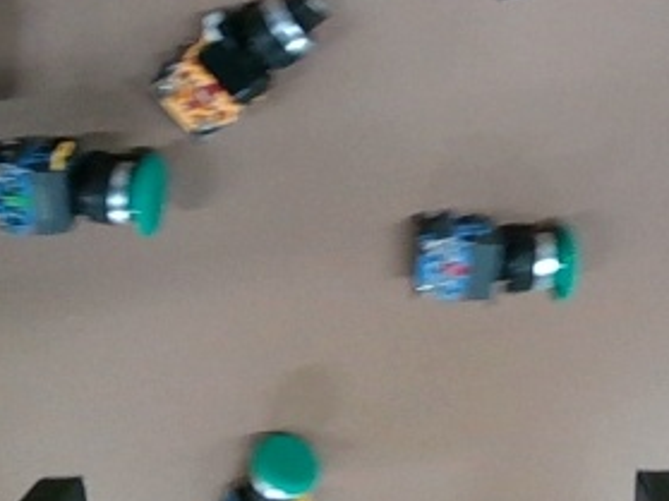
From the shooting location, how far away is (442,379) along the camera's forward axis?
517 mm

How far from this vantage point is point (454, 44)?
0.410 m

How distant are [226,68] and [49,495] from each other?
265mm

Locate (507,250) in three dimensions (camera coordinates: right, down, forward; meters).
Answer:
(0.084, 0.000, 0.448)

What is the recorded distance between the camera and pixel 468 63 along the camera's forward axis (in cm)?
41.5

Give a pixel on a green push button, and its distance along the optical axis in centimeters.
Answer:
(272,492), 51.4 centimeters

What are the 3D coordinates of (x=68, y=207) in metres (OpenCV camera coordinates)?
(-0.116, -0.020, 0.422)

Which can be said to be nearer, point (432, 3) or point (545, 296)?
point (432, 3)

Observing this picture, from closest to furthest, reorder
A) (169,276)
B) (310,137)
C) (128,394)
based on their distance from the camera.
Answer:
(310,137) → (169,276) → (128,394)

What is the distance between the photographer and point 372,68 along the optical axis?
416 mm

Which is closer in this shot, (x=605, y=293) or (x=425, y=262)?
(x=425, y=262)

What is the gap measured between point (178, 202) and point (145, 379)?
0.111 m

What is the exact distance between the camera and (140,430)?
1.747ft

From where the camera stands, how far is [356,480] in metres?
0.557

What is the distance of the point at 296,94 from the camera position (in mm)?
423

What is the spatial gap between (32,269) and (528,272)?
0.796 ft

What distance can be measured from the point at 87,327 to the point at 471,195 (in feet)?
0.678

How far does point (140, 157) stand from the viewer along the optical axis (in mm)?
426
